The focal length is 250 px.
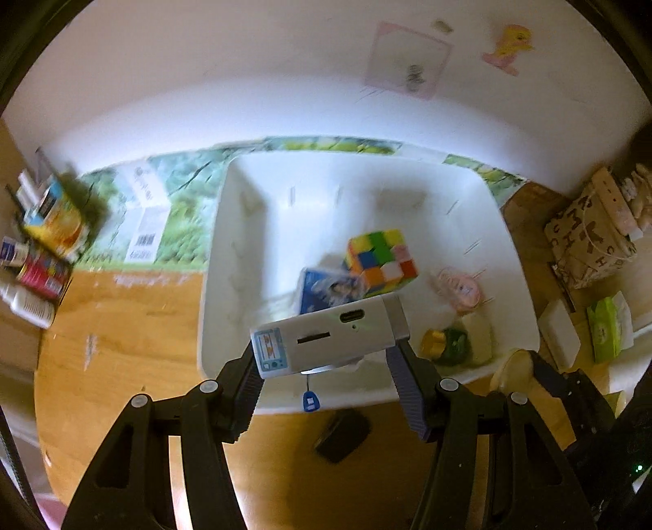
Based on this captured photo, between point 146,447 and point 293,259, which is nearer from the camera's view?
point 146,447

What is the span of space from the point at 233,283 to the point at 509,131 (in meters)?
0.365

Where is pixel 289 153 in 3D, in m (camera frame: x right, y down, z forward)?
(-0.039, -0.125, 0.241)

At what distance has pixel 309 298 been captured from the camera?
0.208 metres

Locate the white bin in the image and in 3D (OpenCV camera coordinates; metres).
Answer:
(228, 244), at (-0.095, -0.027, 0.230)

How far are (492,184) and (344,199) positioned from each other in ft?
0.728

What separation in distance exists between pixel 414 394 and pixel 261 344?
55mm

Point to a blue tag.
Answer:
(310, 401)

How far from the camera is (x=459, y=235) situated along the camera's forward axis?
1.040ft

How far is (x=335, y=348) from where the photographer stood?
0.089 metres

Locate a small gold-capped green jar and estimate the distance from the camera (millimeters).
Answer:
(446,344), 223 millimeters

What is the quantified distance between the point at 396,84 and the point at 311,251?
0.677ft

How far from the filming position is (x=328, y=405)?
0.502ft

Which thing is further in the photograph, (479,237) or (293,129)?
(479,237)

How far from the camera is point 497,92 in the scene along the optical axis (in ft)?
0.537

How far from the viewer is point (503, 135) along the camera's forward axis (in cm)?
21.3

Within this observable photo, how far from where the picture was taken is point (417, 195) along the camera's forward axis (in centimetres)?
31.0

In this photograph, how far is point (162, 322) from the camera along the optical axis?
240mm

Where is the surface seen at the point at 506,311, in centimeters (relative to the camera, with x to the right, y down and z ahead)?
(20.6, 4.4, 23.1)

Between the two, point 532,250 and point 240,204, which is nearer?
point 240,204
